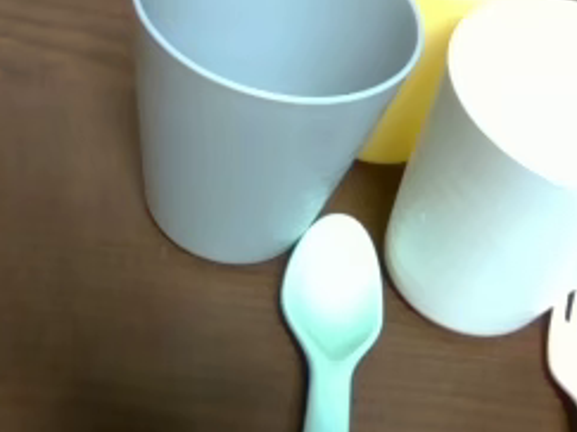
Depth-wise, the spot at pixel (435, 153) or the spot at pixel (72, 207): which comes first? the spot at pixel (435, 153)
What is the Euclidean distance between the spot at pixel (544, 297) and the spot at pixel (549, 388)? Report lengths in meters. 0.034 metres
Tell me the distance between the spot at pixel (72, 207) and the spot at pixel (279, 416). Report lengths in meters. 0.098 metres
